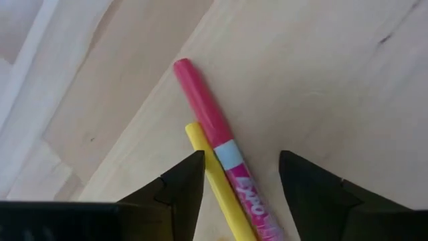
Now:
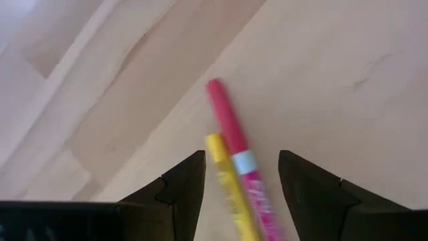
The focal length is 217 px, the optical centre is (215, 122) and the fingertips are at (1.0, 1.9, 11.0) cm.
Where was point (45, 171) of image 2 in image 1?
[24, 166]
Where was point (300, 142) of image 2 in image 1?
[293, 127]
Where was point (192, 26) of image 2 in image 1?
out of view
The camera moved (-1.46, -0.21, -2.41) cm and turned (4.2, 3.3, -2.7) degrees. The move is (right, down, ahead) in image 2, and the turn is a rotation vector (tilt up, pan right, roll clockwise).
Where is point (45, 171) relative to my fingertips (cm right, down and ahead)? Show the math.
Match in image 1: (24, 166)
Lens distortion: small
With the camera's turn undone = (24, 166) rotated by (-4.2, -3.3, 2.7) degrees = (-5, 176)
Parallax in x = -5 - 45 = -50 px
Pixels from centre = -5 - 215 = -220 px
Depth = (focal length * move right - pixels from centre * move ahead) / parallax = (217 * (-1.46) - (-220) * (-2.41)) / (-50) = (-316.82 - 530.2) / (-50) = -847.02 / (-50) = 16.9 cm
Right of the camera ~ -13.5 cm
Down from the camera ~ 3.8 cm
Offset = (right, down, depth) - fingertips = (-13.5, 3.8, 16.9) - (1.0, 1.9, 11.0) = (-14.5, 1.9, 5.9) cm
If I closed now, would that point be between the fingertips? no
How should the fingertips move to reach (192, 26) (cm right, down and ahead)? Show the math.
Match in image 1: out of view, so can't triangulate
Depth by eye ~ 14.4 cm
Right of the camera = (x - centre x) * depth / focal length = (192 - 215) * 14.4 / 217 = -1.5 cm
Down from the camera = (y - centre y) * depth / focal length = (26 - 122) * 14.4 / 217 = -6.4 cm
Offset = (right, down, depth) - fingertips = (-1.5, -6.4, 14.4) - (1.0, 1.9, 11.0) = (-2.5, -8.3, 3.4) cm
If I closed now, would that point be between the fingertips? no
